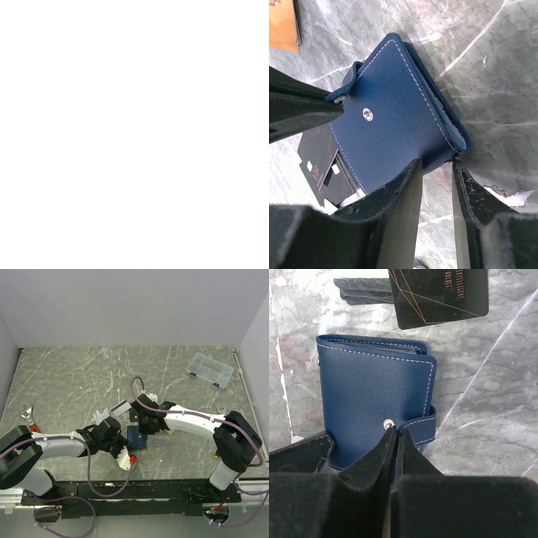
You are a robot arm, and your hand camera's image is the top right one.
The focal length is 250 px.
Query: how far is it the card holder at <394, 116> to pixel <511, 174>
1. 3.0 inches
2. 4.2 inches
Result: 1
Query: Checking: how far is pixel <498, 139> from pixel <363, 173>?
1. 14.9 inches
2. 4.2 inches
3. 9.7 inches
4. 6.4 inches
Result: 2
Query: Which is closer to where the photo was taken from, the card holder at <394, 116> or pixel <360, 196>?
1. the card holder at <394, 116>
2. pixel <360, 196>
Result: 1
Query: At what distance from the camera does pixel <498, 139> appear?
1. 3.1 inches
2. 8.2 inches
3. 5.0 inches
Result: 3
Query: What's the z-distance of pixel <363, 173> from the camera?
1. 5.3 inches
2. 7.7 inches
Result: 2
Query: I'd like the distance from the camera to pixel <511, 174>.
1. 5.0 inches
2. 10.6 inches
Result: 1
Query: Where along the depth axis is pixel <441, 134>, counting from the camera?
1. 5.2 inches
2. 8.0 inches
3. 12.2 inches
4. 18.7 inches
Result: 1
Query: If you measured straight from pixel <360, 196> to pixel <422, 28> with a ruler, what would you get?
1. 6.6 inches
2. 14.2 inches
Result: 1
